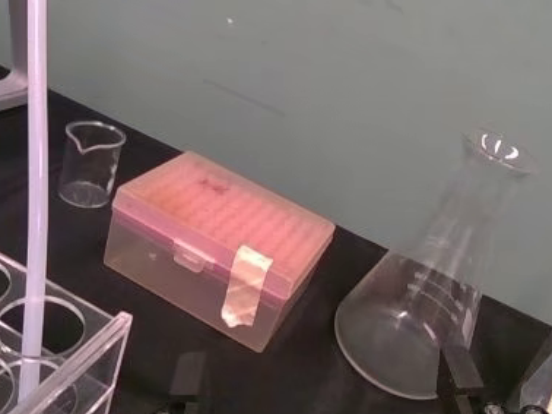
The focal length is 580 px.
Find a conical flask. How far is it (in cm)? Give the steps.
Position in the image: (416, 300)
Edge pixels: (368, 380), (518, 148)
Apparent size = √((518 - 368)² + (380 - 148)²) = 276 px
Real size ≈ 15.6 cm
Distance from the camera = focal length × real size / apparent size = 580 × 15.6 / 276 = 32.8 cm
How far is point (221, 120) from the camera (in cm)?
79.0
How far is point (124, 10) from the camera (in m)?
0.787
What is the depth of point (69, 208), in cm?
38.9
